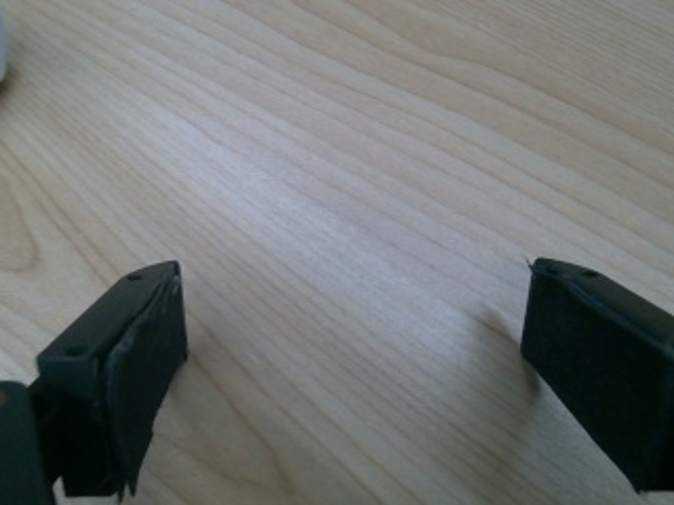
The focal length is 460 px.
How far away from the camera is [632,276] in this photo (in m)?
0.120

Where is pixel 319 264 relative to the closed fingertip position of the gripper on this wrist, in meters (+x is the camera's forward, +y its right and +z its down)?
(0.002, -0.008, -0.004)

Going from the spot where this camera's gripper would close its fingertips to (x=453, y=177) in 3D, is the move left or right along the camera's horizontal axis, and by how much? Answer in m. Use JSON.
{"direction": "right", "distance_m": 0.029}

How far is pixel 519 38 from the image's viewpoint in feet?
0.495

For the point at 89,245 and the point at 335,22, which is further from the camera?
the point at 335,22

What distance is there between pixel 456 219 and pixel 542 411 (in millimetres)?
50

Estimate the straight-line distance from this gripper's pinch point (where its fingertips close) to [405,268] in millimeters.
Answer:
14

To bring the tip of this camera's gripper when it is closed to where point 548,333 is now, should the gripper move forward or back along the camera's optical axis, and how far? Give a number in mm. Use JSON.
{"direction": "back", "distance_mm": 28}

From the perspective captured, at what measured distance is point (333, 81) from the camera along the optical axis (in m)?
0.139

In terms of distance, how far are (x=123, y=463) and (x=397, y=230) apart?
3.21 inches

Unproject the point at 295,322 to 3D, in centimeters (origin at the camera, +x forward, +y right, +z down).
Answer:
(10.8, -1.0, 1.7)

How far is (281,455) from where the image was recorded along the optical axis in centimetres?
9.6

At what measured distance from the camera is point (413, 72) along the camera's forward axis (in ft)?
0.467

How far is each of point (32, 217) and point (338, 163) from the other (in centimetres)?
8.1

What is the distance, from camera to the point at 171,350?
0.080 meters

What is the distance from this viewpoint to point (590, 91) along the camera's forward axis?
0.472 feet

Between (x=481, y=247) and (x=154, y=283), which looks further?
(x=481, y=247)

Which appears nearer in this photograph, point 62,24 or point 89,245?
point 89,245

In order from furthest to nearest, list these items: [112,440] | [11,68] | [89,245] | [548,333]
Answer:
[11,68] → [89,245] → [548,333] → [112,440]

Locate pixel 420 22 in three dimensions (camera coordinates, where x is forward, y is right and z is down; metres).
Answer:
(0.151, 0.027, -0.076)

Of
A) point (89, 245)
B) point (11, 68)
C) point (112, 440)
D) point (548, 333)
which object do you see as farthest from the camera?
point (11, 68)

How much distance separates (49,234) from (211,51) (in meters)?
0.073

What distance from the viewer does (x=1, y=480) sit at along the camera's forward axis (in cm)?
4.4

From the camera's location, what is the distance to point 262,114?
0.431ft

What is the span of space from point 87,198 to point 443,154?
0.097 m

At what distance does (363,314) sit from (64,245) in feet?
0.250

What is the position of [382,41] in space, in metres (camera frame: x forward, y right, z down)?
(0.147, 0.014, -0.068)
